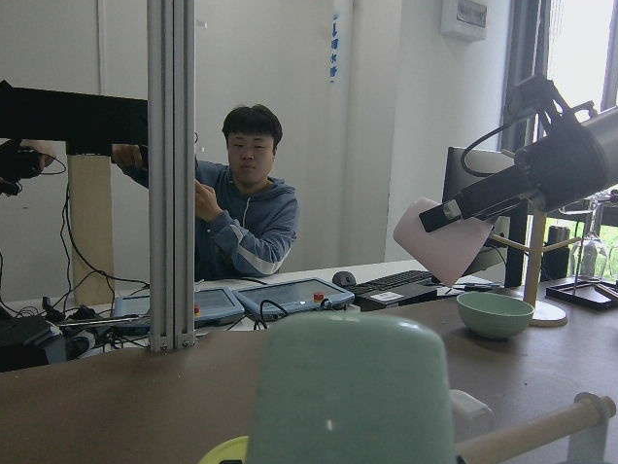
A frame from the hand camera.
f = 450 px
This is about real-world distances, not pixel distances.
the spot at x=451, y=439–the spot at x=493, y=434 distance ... 0.084 m
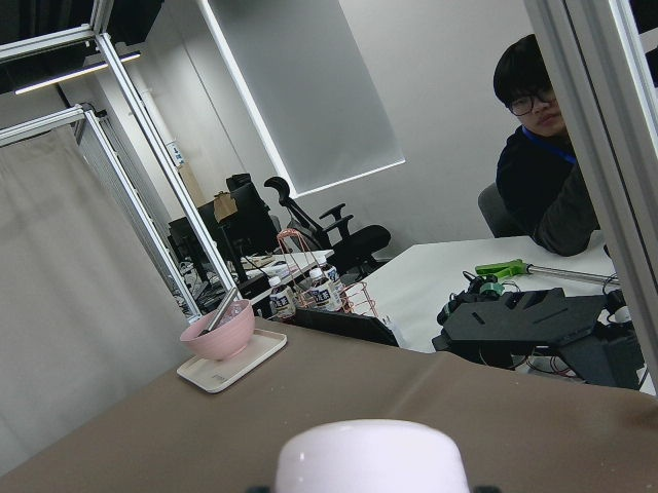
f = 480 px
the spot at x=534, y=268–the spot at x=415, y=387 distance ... 0.561 m
